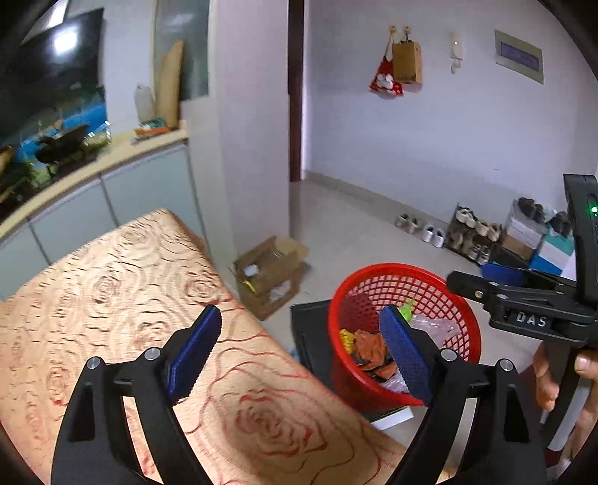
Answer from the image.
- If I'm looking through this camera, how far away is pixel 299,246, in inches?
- ~40.9 inches
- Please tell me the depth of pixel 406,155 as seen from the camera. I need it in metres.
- ~1.524 metres
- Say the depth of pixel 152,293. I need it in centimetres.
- ~24.9 centimetres
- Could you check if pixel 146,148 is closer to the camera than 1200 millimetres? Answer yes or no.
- yes
